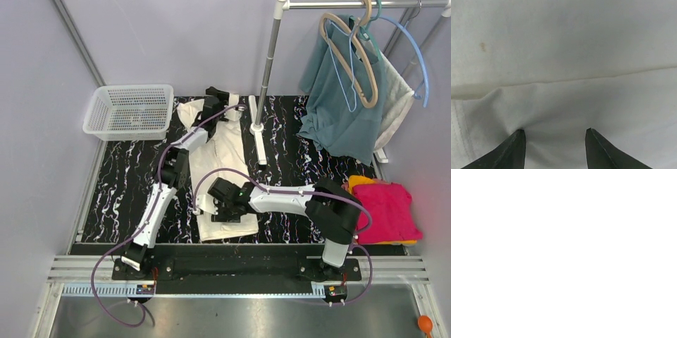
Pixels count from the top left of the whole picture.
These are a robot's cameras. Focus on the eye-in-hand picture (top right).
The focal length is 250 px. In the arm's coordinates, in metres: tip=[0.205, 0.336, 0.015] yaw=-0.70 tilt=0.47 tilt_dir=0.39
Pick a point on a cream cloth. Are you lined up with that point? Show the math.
Cream cloth: pixel (572, 24)
Where the gripper would land: (553, 133)
Gap right in the picture ≈ 0.010 m
Gap up in the picture ≈ 0.064 m
Picture right, in the arm's axes = (cos(yaw), sin(yaw)) = (cos(-0.70), sin(-0.70)) = (0.765, -0.644)
Picture up, in the arm's axes = (-sin(yaw), cos(yaw)) = (0.644, 0.765)
Move = gap right × picture right + gap up × picture up = 0.010 × (0.765, -0.644) + 0.064 × (0.644, 0.765) = (0.049, 0.043) m
Goal = tip + move = (0.205, 0.336) + (0.049, 0.043) = (0.254, 0.379) m
Distance to move = √(0.049² + 0.043²) = 0.065 m
Lined up (within 0.02 m)? 0.065 ≥ 0.02, so no
